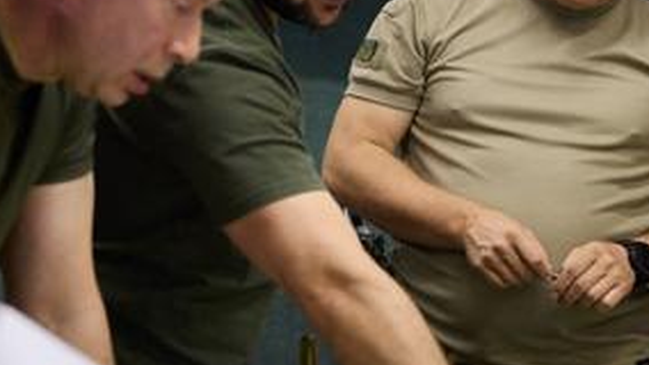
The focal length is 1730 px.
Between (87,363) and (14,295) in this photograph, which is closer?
(87,363)

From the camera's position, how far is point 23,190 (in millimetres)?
1699

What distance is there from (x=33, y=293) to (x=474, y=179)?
0.94m

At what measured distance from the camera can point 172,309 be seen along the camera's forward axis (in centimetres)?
196

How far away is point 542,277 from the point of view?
7.94ft

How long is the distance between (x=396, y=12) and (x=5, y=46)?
1.13 metres

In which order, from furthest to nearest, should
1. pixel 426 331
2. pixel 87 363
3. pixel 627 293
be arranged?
pixel 627 293
pixel 426 331
pixel 87 363

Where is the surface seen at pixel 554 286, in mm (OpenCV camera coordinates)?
(315, 143, 2376)

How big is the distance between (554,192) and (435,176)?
0.18m

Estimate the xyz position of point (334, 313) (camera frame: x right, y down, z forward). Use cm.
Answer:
(1, 14, 181)

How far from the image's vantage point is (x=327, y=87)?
23.4ft

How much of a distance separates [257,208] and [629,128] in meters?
0.94

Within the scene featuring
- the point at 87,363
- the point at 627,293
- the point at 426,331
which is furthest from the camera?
the point at 627,293

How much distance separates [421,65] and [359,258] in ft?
2.82

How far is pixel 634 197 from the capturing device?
260 cm

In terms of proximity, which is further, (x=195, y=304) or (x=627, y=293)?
(x=627, y=293)

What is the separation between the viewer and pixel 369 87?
261 centimetres

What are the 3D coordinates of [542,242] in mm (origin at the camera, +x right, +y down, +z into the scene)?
(324, 90, 2565)

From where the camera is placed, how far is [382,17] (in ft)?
8.66

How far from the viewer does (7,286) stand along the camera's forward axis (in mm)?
1840

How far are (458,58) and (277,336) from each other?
4.43 m

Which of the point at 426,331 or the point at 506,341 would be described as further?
the point at 506,341

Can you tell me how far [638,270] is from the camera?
2.45 m
